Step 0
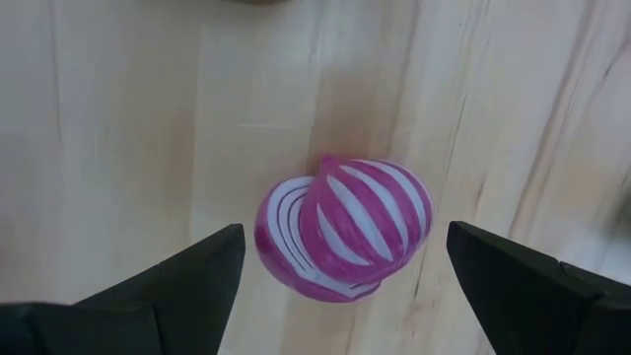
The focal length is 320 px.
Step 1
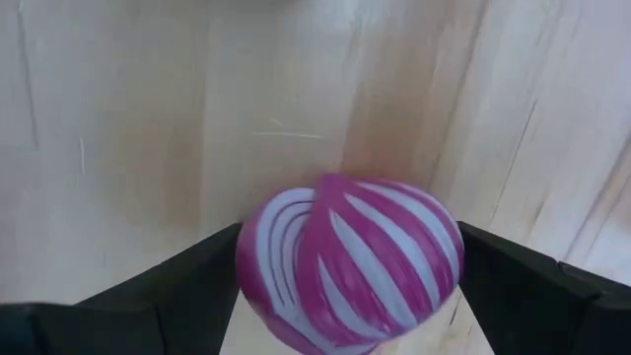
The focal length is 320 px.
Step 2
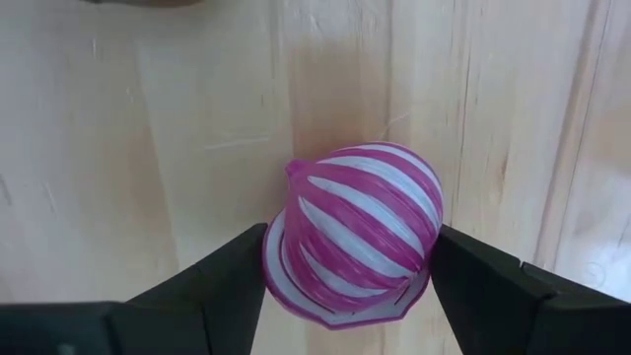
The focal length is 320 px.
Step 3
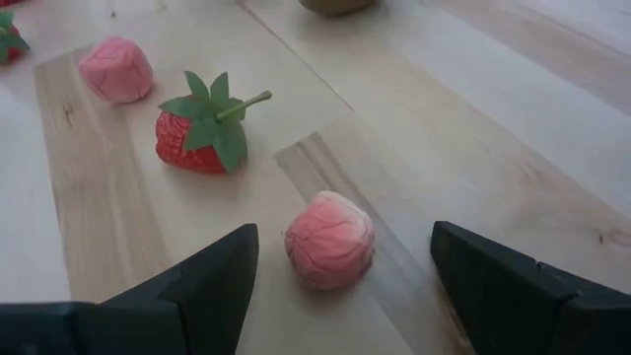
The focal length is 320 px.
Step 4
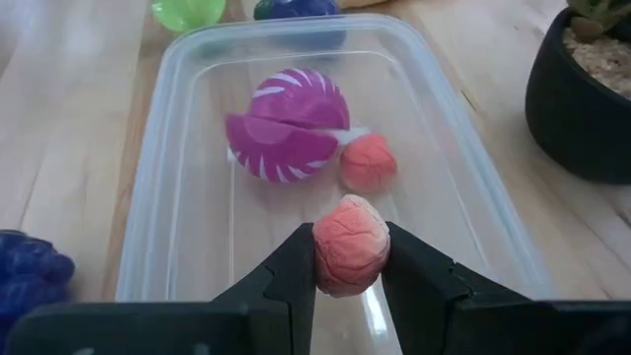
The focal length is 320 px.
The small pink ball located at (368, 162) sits 15.4 centimetres from the camera.
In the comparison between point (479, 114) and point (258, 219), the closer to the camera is point (258, 219).
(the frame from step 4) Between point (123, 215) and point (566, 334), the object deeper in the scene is point (123, 215).
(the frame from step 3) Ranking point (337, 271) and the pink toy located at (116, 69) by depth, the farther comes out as the pink toy located at (116, 69).
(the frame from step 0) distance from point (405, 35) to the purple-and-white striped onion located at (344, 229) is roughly 8.2 centimetres
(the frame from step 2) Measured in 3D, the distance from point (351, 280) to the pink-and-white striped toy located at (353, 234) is 1.2 centimetres.
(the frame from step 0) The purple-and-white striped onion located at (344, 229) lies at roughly 10.1 centimetres from the camera.
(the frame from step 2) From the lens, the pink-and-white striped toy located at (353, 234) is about 7.9 centimetres away.
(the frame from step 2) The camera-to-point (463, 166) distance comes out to 12.9 centimetres.
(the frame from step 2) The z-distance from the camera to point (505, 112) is 12.5 centimetres.
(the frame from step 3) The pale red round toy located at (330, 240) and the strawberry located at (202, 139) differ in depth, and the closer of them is the pale red round toy.
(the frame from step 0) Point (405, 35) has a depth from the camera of 12.7 centimetres.
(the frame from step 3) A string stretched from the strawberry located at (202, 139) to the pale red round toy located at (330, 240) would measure 6.2 centimetres.
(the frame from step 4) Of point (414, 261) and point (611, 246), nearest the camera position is point (414, 261).
